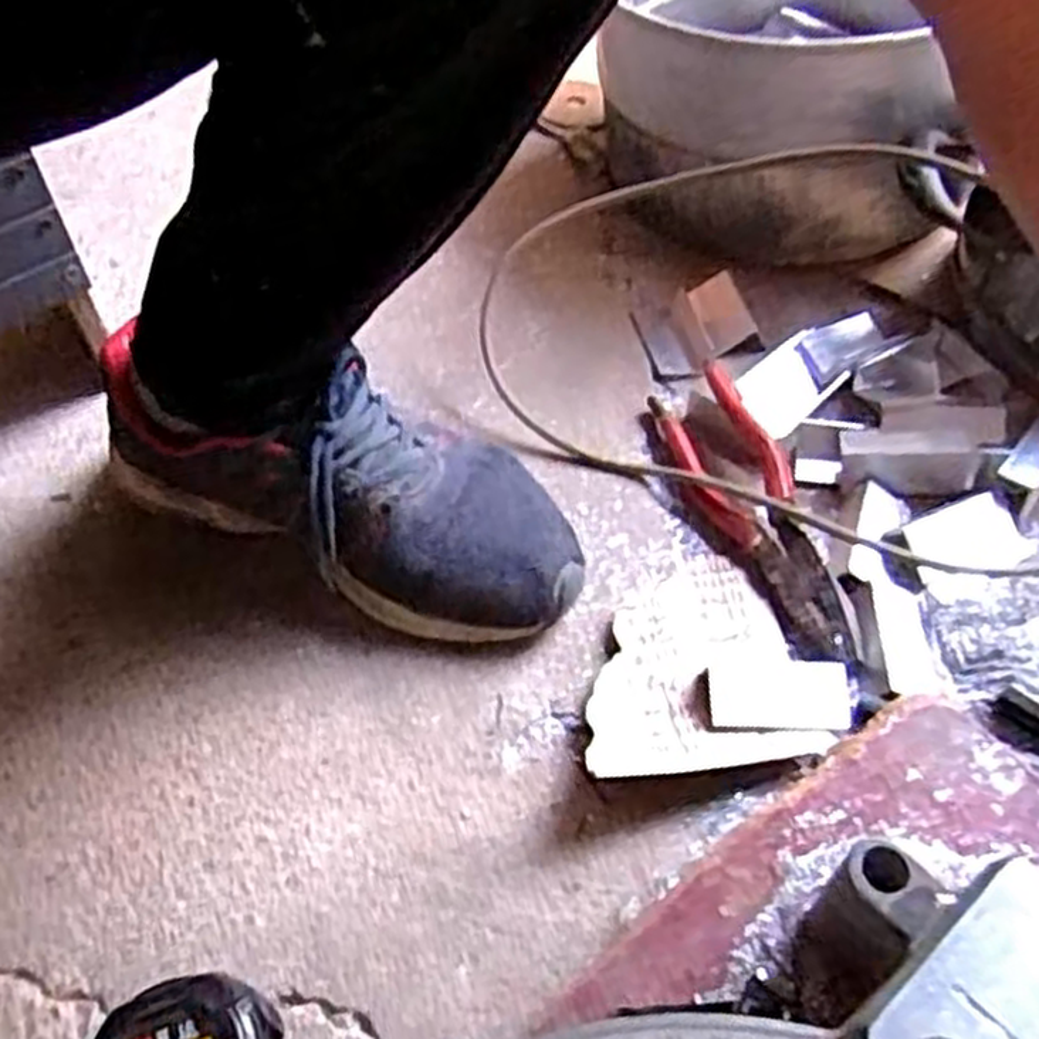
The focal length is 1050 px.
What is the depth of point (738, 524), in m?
0.546
